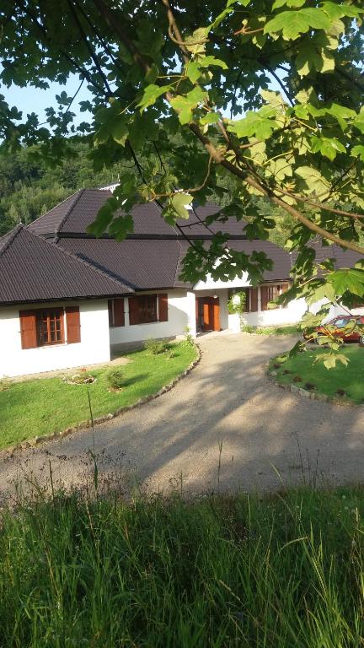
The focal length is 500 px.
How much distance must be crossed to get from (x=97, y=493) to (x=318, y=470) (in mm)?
5795

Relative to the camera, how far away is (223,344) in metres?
22.2

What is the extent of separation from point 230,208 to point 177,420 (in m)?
8.68

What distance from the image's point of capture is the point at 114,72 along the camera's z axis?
200 inches

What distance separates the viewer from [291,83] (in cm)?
508

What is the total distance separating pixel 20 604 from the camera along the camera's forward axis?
2.88 meters

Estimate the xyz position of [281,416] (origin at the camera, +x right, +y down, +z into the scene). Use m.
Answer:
(2.50, 2.31, 12.48)

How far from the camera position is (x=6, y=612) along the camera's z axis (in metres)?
2.83

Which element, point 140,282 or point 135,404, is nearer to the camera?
point 135,404

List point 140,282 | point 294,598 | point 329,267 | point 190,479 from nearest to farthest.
1. point 294,598
2. point 329,267
3. point 190,479
4. point 140,282

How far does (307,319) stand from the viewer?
437 centimetres

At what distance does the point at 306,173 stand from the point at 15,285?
49.6 ft

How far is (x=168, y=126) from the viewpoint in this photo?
12.4ft

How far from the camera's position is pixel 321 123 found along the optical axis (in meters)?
3.19

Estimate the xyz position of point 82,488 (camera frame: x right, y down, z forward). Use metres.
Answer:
(-1.02, 1.69, 5.11)

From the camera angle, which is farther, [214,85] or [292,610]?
[214,85]

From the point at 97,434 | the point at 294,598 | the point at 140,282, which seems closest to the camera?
the point at 294,598

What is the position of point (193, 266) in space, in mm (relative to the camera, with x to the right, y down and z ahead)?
(114, -578, 4988)

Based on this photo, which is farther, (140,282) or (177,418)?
(140,282)

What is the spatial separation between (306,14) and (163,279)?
2036 centimetres

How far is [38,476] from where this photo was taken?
8734 millimetres

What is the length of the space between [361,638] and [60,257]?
18127 mm

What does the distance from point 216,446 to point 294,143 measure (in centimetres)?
823
